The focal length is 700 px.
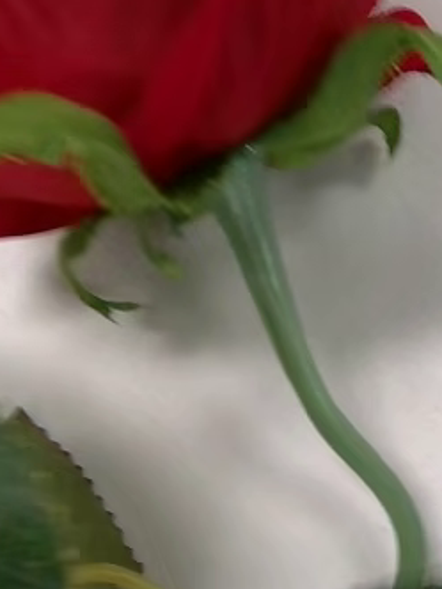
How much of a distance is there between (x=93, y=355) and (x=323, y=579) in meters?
0.055

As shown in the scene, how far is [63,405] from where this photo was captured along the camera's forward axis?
0.126 meters

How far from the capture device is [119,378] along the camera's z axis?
0.125m

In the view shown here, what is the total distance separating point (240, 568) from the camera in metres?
0.116

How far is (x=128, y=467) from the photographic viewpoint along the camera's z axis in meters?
0.122

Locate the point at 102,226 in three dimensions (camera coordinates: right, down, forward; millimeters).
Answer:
(-21, -13, 129)

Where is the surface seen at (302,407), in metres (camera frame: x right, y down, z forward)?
(0.014, 0.019, 0.118)

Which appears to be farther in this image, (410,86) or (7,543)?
(410,86)

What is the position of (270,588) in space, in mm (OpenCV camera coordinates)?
(8, 48, 114)

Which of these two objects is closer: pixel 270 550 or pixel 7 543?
pixel 7 543

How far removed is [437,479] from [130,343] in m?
0.057

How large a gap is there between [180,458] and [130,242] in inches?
1.55

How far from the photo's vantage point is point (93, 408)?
4.91 inches

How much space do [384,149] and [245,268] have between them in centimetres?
3.9

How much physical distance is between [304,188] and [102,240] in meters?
0.038

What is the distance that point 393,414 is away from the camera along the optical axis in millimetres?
115

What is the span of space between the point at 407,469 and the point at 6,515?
6.5 centimetres

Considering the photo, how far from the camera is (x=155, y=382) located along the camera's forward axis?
12.3 centimetres

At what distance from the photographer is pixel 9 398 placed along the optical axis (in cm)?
12.8

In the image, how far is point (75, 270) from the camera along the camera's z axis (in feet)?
0.413

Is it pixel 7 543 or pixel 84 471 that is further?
pixel 84 471
